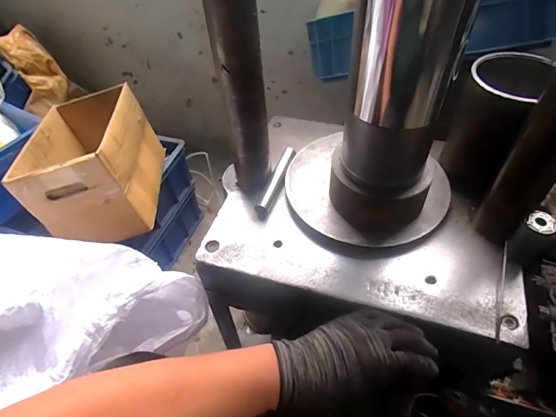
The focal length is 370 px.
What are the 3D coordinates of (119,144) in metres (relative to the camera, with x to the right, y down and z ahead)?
(-0.304, -0.124, 0.712)

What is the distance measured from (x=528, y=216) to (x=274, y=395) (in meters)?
0.400

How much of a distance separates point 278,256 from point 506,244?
1.067 feet

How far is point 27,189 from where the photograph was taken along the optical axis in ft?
2.170

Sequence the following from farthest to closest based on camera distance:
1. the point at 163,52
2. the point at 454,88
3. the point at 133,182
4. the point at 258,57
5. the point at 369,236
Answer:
the point at 163,52, the point at 133,182, the point at 454,88, the point at 369,236, the point at 258,57

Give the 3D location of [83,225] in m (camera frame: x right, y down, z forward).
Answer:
(-0.384, 0.034, 0.733)

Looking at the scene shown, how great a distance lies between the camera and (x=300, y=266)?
54.4 centimetres

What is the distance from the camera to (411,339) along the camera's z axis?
41.9cm

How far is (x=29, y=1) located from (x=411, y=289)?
56.26 inches

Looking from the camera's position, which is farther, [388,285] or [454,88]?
[454,88]

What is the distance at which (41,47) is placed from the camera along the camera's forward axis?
44.14 inches

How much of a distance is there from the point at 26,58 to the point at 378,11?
112.0 centimetres

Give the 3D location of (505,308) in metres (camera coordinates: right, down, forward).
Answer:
(0.297, 0.131, 0.483)

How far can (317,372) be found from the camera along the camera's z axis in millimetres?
389

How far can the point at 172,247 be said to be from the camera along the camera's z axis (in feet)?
3.405

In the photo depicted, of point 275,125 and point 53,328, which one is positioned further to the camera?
point 275,125

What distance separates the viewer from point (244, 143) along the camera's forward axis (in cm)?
58.1

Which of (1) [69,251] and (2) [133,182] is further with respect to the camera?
(2) [133,182]

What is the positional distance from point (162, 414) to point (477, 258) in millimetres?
454

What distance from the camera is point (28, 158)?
0.718 meters

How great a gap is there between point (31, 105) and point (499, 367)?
4.289 feet

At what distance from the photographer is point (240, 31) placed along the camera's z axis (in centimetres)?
45.0

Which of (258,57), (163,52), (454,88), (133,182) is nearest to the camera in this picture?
(258,57)
